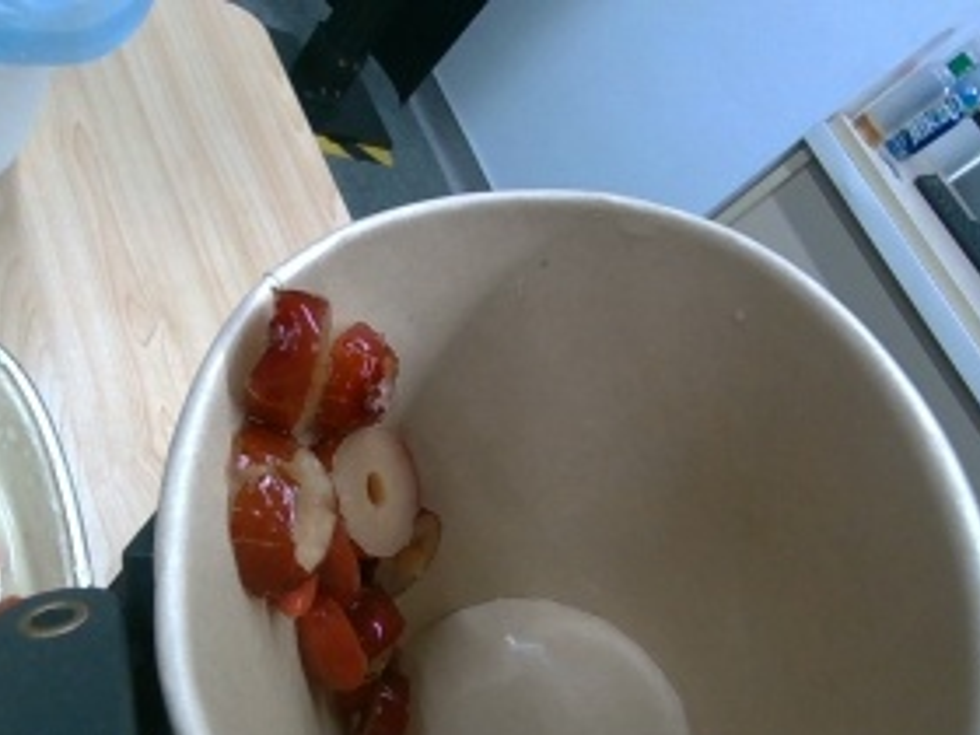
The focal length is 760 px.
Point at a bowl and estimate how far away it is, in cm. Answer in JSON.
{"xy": [708, 642], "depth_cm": 12.0}
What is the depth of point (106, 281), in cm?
41.1
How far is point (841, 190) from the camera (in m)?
1.249
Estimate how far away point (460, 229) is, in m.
0.093
